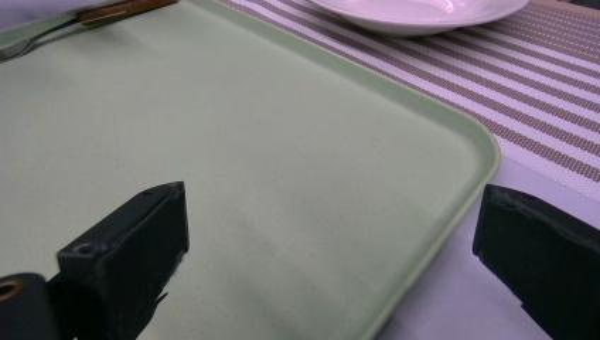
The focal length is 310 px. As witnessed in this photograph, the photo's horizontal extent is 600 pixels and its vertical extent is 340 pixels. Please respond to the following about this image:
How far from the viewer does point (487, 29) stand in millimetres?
284

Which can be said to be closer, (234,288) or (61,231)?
(234,288)

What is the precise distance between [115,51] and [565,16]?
16.70 inches

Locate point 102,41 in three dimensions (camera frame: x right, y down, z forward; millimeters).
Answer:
(-179, -116, 277)

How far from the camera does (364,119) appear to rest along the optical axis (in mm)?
199

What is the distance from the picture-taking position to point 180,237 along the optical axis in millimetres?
76

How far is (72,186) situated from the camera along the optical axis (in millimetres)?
169

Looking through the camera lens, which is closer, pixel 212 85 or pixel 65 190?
pixel 65 190

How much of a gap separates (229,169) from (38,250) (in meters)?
0.097

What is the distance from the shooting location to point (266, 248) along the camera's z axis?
0.142 meters

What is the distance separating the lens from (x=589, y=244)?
6.0 centimetres

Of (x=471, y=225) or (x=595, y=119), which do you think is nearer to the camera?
(x=471, y=225)

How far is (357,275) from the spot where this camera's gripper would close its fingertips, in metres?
0.047

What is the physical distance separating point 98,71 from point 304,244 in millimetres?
224

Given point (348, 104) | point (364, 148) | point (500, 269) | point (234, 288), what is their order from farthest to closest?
point (348, 104), point (364, 148), point (234, 288), point (500, 269)

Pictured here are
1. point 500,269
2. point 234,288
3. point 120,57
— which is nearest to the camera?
point 500,269

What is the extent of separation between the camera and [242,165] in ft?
0.579

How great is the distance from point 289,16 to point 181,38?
0.350 feet

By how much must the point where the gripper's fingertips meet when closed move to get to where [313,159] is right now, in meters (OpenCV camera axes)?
(-0.001, -0.013, 0.065)

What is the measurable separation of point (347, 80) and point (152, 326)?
19.1 cm

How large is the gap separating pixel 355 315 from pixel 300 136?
0.106m

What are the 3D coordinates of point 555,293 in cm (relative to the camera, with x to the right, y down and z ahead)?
(5.6, 2.7, 6.7)

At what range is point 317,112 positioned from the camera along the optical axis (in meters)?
0.204

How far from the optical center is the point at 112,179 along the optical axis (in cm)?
17.2

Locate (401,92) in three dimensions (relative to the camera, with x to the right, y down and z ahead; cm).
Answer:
(6.8, -5.1, 20.5)

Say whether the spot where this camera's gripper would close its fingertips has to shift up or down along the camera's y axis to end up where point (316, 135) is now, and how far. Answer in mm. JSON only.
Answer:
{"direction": "up", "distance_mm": 28}

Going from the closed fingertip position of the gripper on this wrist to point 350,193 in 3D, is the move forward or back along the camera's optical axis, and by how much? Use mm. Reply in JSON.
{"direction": "forward", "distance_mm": 49}
